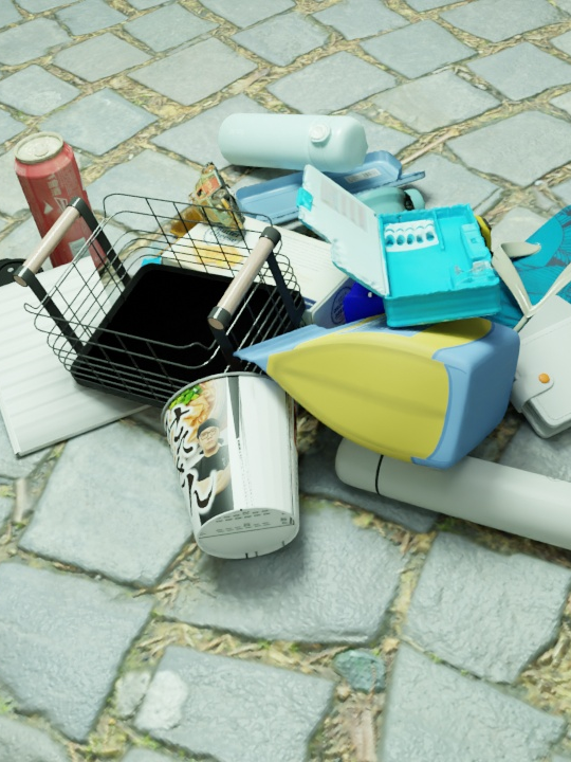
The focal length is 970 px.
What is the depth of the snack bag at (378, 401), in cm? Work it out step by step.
Opposite edges: (235, 354), (518, 360)
Physical span ≈ 24.6 cm
Span in pixels = √((518 − 235)² + (360 − 354)²) = 283 px
Depth = focal length × physical span ÷ span in pixels = 970 × 24.6 ÷ 283 = 84.3 cm
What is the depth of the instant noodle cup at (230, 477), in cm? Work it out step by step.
Opposite edges: (230, 372), (230, 559)
Physical span ≈ 16.0 cm
Span in pixels = 559 − 372 = 187 px
Depth = focal length × physical span ÷ span in pixels = 970 × 16.0 ÷ 187 = 83.0 cm
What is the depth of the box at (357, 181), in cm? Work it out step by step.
Opposite edges: (241, 211), (401, 164)
Physical span ≈ 19.7 cm
Span in pixels = √((401 − 241)² + (211 − 164)²) = 167 px
Depth = focal length × physical span ÷ span in pixels = 970 × 19.7 ÷ 167 = 114.4 cm
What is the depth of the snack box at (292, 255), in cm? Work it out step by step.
Opposite edges: (170, 245), (342, 320)
Physical span ≈ 20.4 cm
Span in pixels = √((342 − 170)² + (320 − 245)²) = 188 px
Depth = focal length × physical span ÷ span in pixels = 970 × 20.4 ÷ 188 = 105.3 cm
